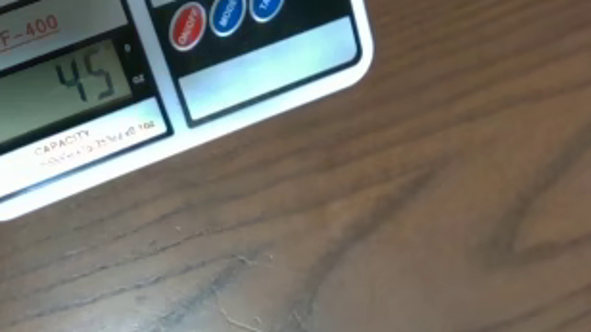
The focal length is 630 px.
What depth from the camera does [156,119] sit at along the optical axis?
205mm

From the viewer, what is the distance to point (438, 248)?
0.264 m

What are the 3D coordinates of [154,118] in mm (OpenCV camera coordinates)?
(-47, -16, 205)

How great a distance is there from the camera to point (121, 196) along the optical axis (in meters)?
0.218

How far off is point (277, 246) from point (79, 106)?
0.091m

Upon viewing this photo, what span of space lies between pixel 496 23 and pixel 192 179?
13.6 cm

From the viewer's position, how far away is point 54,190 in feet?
0.645

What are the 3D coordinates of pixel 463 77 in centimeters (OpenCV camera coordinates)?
(6.4, -3.4, 26.3)

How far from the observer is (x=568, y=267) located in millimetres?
287

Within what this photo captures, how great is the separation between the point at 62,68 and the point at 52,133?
0.82 inches

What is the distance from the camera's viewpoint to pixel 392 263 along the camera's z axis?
25.7cm

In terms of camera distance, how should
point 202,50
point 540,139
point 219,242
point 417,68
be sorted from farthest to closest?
point 540,139 > point 417,68 > point 219,242 > point 202,50

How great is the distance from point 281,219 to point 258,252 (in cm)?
1.5

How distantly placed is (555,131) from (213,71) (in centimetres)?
15.1

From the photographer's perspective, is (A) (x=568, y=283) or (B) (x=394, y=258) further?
(A) (x=568, y=283)

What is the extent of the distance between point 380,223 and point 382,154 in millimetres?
27

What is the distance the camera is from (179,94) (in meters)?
0.207

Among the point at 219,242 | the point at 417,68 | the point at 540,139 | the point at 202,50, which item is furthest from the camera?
the point at 540,139

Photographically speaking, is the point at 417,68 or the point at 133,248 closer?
the point at 133,248

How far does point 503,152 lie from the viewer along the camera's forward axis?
0.272 metres

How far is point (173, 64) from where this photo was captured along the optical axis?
0.674ft

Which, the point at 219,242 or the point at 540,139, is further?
the point at 540,139

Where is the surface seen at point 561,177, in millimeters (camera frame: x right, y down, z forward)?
(110, 6, 282)
